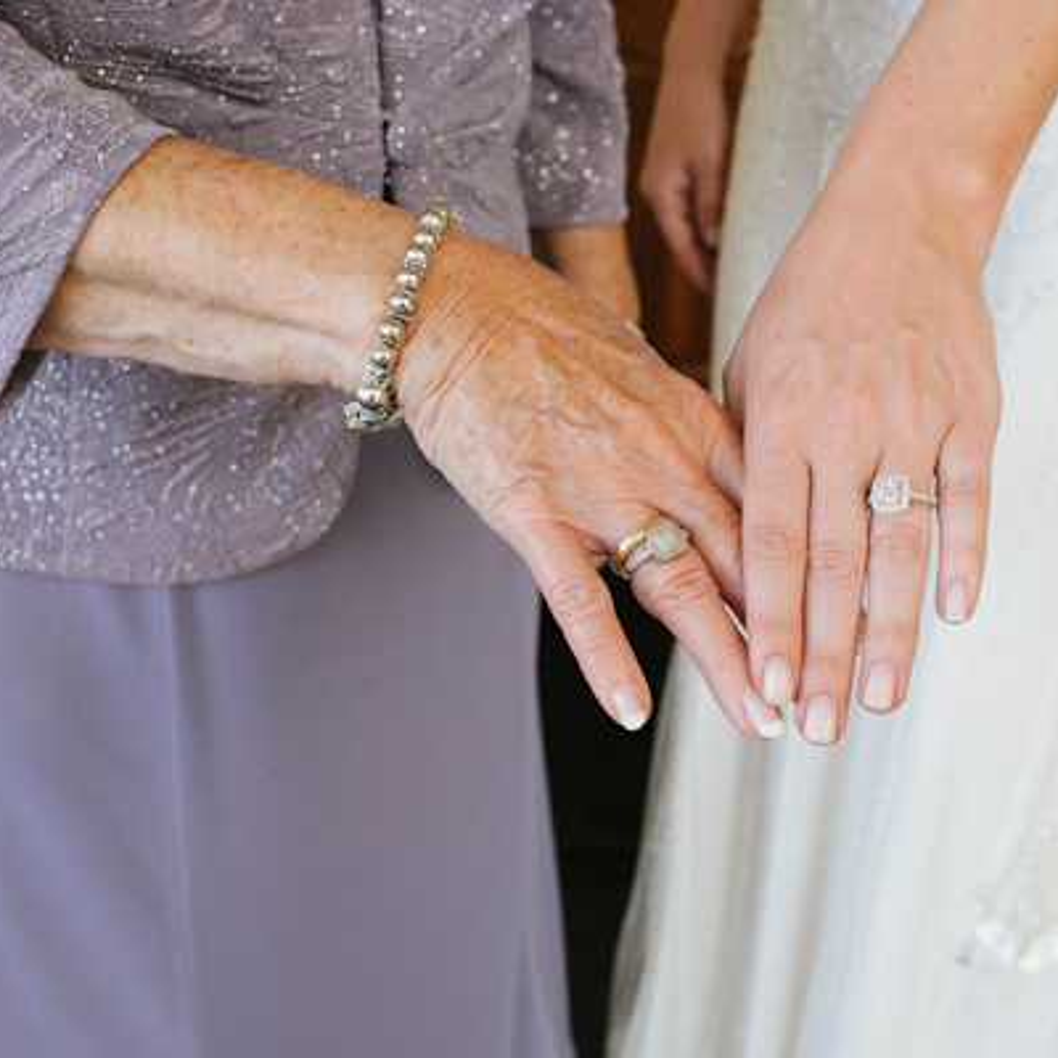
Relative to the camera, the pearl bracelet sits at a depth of fifty centimetres.
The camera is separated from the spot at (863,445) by fifty-two centimetres.
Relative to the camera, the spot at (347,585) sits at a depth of sixty-four centimetres.
